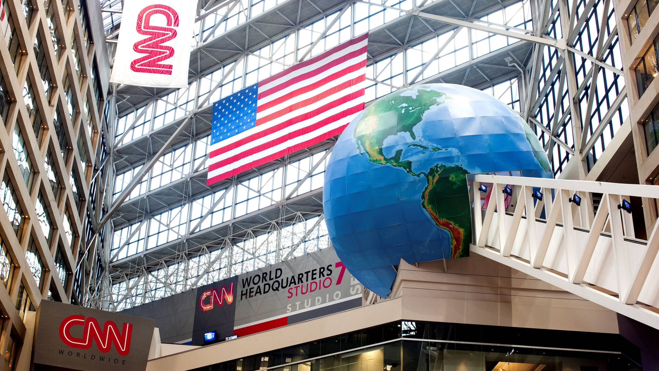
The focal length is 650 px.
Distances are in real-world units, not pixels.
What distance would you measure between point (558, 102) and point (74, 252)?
989 inches

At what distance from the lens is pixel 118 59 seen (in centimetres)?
2348

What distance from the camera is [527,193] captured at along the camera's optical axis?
44.3 feet

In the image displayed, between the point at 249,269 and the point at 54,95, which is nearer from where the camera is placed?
the point at 54,95

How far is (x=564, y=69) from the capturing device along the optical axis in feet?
94.2

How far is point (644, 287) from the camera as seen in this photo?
9.80 m

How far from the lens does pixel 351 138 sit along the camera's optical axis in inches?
645

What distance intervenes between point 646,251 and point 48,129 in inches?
916

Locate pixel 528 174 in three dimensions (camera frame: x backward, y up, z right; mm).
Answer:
(-15297, 258, 4708)

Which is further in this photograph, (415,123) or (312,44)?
(312,44)

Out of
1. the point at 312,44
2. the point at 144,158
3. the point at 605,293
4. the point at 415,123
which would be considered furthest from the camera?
the point at 144,158

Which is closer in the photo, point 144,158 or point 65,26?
point 65,26

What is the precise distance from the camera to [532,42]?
105ft

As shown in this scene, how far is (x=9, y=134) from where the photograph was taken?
832 inches

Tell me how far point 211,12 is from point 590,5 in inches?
814

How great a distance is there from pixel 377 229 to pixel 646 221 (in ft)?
28.7

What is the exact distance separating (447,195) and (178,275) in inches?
1327

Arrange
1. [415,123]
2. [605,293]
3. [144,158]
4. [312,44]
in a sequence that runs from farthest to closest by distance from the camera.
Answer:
[144,158] → [312,44] → [415,123] → [605,293]

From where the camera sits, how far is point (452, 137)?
15.0 meters

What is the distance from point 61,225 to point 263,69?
56.2 ft

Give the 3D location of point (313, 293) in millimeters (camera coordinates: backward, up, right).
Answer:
(-36750, -6127, -913)

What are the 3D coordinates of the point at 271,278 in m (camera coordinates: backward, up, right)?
(-39.12, -5.62, -3.52)

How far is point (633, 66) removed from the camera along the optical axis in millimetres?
19172
